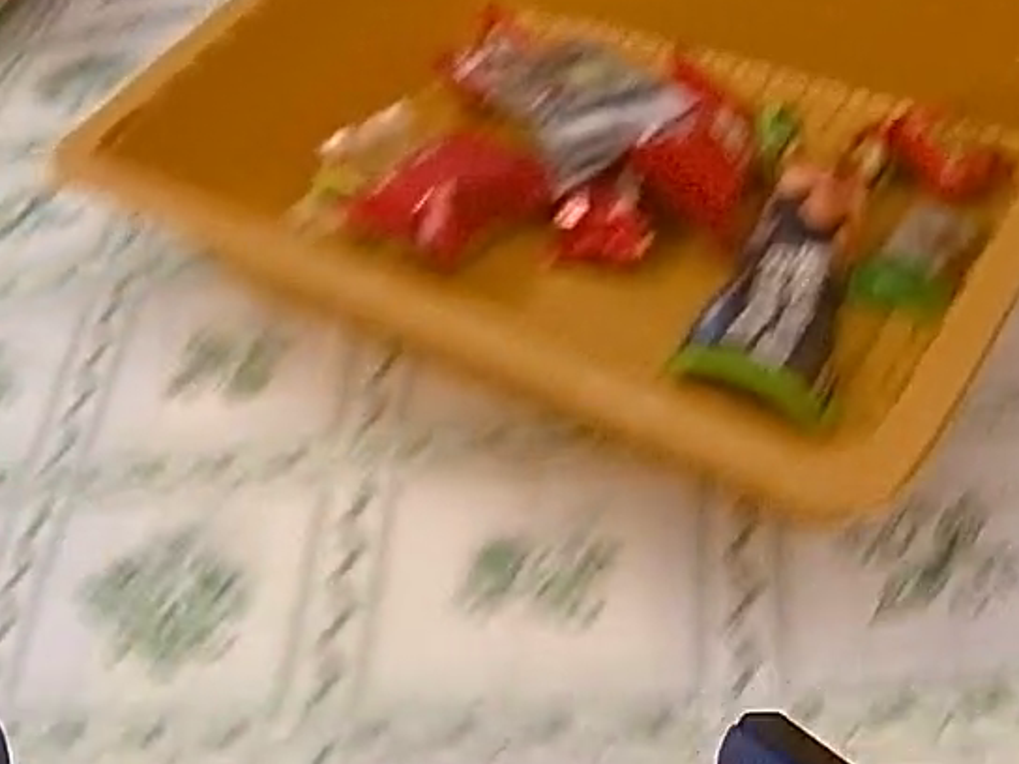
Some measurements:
Looking at the image, the orange tray located at (840, 2) is positioned relative to the red candy located at (456, 190) in this vertical direction: up.
If the robot picked up the red candy located at (456, 190), it would carry it to the orange tray located at (840, 2) by moving it to the right in the frame.
